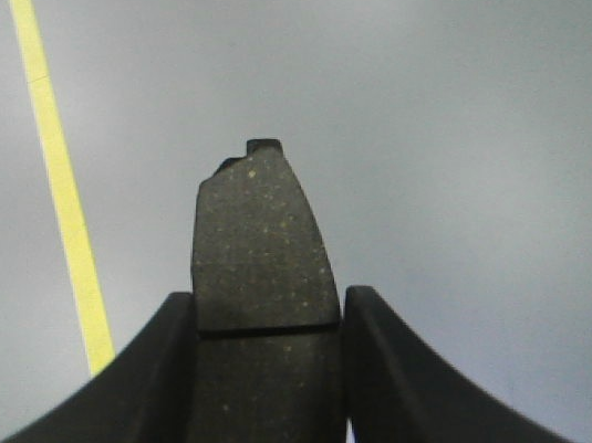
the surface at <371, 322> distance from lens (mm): 101
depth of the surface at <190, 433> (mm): 105
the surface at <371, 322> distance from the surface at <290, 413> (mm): 27
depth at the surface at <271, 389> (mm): 110
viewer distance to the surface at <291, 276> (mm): 112
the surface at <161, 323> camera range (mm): 97
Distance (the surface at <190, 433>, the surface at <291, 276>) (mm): 35
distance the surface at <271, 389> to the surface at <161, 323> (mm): 27
